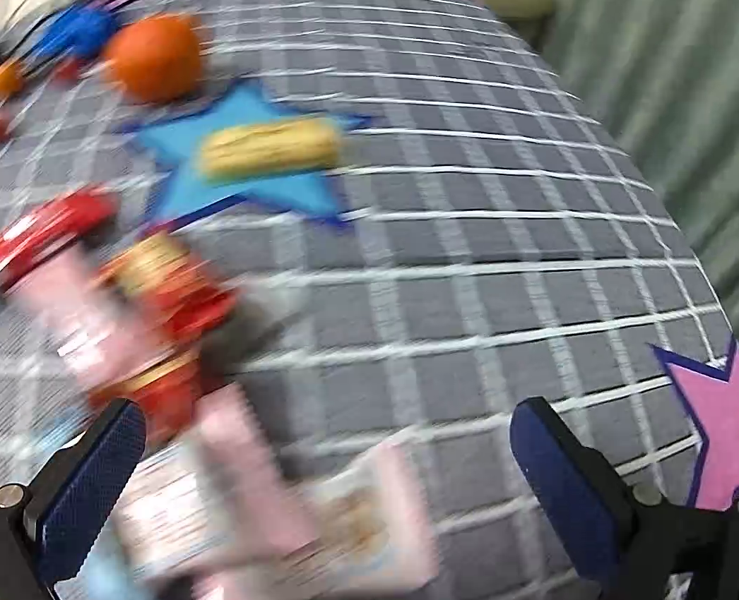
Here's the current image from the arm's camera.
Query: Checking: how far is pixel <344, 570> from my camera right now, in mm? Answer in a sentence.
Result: It's roughly 137 millimetres from the lens.
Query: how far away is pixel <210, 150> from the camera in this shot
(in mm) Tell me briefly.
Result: Somewhere near 226 millimetres.
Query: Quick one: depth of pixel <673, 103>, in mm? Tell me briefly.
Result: Maybe 636 millimetres.
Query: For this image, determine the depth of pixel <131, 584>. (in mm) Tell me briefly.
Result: Somewhere near 121 millimetres.
